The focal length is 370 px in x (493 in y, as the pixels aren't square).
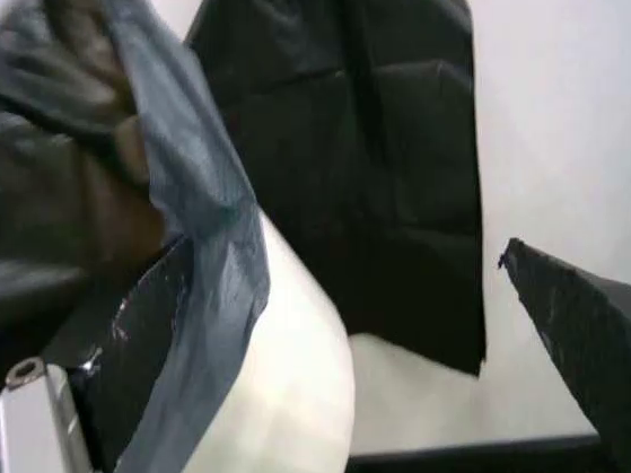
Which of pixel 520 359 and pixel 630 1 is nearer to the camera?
pixel 630 1

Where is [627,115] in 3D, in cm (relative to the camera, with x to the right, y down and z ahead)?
(29.0, -8.4, 34.4)

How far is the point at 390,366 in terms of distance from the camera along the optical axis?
468mm

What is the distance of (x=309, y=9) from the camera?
13.24 inches

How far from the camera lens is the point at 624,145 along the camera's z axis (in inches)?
13.87

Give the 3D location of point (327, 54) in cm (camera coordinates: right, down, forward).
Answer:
(1.1, -12.8, 34.7)

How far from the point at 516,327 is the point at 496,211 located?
116 millimetres

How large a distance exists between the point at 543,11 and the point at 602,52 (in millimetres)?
61

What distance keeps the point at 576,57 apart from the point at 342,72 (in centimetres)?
21.1

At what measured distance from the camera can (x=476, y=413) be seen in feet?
1.548

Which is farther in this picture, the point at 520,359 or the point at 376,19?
the point at 520,359

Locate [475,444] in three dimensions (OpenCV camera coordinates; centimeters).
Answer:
(21.3, 20.8, 48.7)

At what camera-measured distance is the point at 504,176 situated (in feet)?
1.226

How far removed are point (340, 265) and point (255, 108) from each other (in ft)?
0.510

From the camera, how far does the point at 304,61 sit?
349 mm

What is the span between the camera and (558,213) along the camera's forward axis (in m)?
0.379

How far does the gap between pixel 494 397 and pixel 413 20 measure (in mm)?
357

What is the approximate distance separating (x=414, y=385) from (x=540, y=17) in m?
0.331

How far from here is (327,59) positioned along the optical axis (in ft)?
1.142

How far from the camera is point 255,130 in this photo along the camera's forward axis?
1.191 ft
